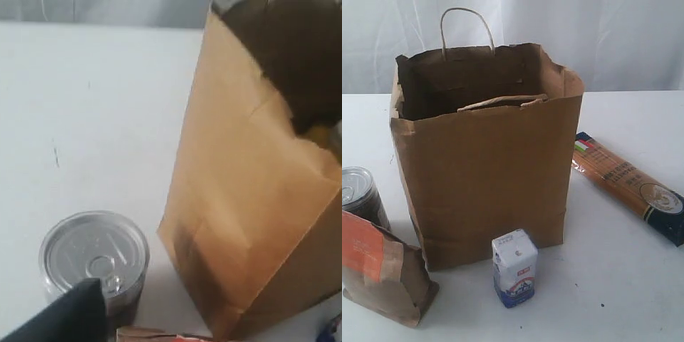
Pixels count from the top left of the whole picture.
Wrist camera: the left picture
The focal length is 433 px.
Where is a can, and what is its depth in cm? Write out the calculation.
Pixel: (95, 258)
Opposite edges: (42, 241), (145, 282)
Apparent size = √((145 − 42)² + (282 − 241)²) = 111 px
Real size ≈ 7.6 cm
Distance = focal length × real size / apparent size = 433 × 7.6 / 111 = 29.6 cm
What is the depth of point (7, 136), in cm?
50.4
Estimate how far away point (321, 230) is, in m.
0.252
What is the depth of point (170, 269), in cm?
44.7
